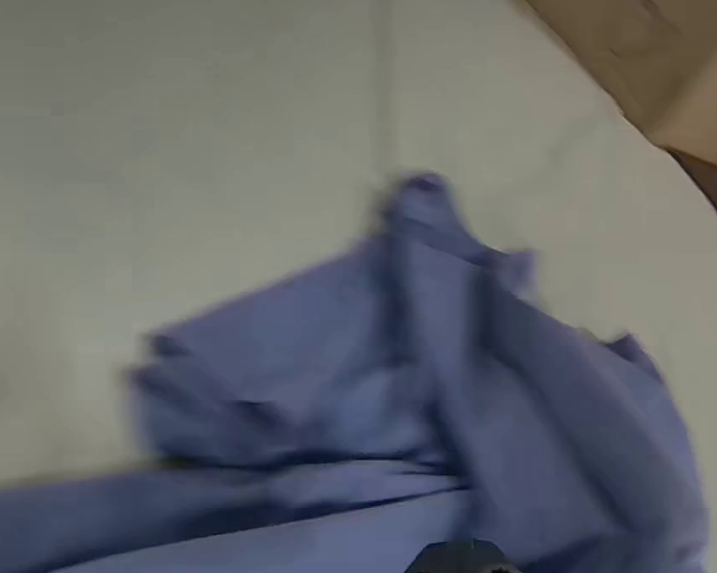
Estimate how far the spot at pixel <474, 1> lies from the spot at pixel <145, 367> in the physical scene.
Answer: About 0.719 meters
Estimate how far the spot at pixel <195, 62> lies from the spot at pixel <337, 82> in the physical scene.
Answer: About 0.124 meters
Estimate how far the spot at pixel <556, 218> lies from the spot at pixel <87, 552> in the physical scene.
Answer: About 0.384 meters
